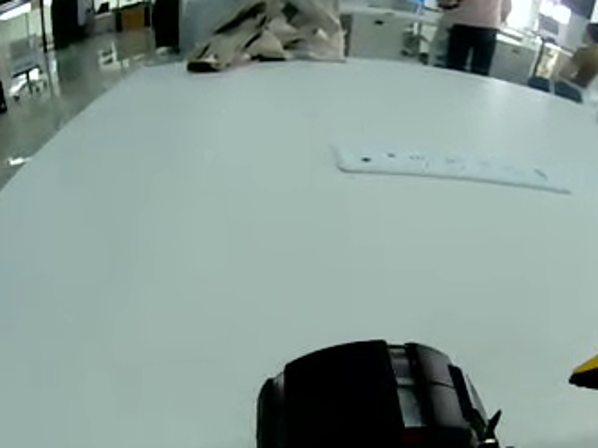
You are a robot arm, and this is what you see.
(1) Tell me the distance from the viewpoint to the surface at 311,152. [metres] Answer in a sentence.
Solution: The camera is 0.426 m from the surface at 311,152.
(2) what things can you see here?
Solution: white table, flat white strip, crumpled cloth, black object, yellow and black tip, people, cabinets
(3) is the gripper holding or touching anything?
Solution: it's not clear, but there's a bulky black object at the bottom edge that may be part of the gripper or something near it.
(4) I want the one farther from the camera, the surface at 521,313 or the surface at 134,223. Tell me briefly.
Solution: Farther: the surface at 134,223
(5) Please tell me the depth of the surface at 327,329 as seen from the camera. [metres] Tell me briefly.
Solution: About 0.229 m from the camera.
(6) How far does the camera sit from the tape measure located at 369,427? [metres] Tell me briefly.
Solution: 0.100 m or so.
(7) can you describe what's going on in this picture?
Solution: a wide white tabletop fills most of the view, with a flat white strip with dark marks lying on it and a crumpled beige and dark cloth at the far edge. a black object sits at the bottom, and a bit of something yellow and black pokes in at the right. behind the table is a bright room with a shiny floor, some white cabinets and people in the background.
